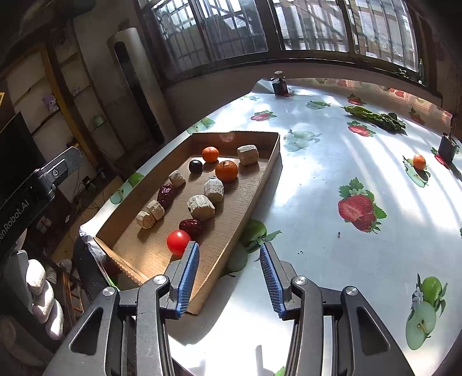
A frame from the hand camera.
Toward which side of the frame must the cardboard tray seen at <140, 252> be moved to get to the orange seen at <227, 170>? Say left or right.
right

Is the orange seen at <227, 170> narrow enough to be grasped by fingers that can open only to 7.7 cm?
yes

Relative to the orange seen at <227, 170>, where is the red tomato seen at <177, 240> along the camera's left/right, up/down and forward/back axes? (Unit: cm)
left: 5.6; down: 8.9; back: 7.1

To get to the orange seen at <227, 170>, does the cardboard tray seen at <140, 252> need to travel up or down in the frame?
up

